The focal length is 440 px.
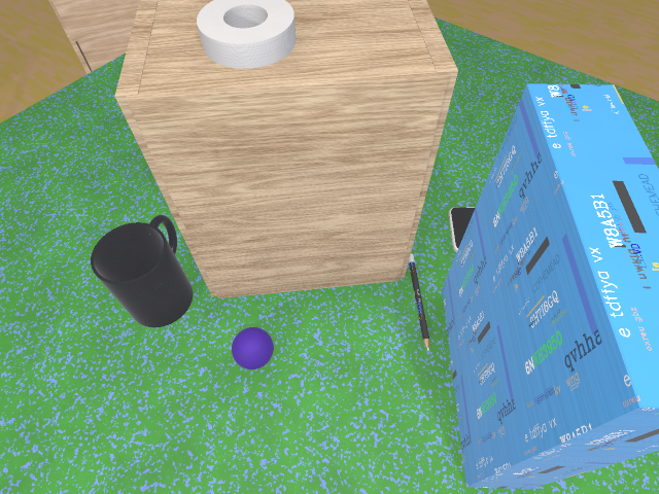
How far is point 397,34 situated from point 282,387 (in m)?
0.358

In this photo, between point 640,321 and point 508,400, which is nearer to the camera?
point 640,321

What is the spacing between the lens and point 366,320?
520 mm

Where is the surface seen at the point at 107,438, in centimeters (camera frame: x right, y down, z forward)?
(-22.5, 19.5, 44.9)

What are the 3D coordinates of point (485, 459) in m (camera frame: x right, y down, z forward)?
(0.130, 0.177, 0.369)

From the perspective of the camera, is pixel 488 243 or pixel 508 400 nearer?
pixel 508 400

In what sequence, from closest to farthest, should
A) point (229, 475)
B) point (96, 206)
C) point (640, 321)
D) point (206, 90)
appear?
1. point (640, 321)
2. point (206, 90)
3. point (229, 475)
4. point (96, 206)

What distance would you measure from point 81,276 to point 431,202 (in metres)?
0.470

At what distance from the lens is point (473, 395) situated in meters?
0.407

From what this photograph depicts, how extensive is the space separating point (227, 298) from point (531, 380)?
35.9 centimetres

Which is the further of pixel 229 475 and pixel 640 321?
pixel 229 475

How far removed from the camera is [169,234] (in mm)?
534

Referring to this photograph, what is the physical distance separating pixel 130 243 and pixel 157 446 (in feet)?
0.707

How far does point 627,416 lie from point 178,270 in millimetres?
423

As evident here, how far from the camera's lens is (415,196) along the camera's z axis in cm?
41.6

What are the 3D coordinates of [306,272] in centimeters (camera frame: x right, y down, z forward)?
(-2.7, 2.9, 50.8)

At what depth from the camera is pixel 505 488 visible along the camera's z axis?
16.50 inches

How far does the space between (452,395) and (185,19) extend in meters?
0.436

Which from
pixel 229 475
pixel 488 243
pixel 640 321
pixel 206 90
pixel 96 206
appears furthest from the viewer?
pixel 96 206

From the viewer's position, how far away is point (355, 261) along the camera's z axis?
19.75 inches

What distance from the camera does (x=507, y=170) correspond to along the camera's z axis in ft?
1.101

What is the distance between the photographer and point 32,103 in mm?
1780

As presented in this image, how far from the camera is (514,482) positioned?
0.382 m
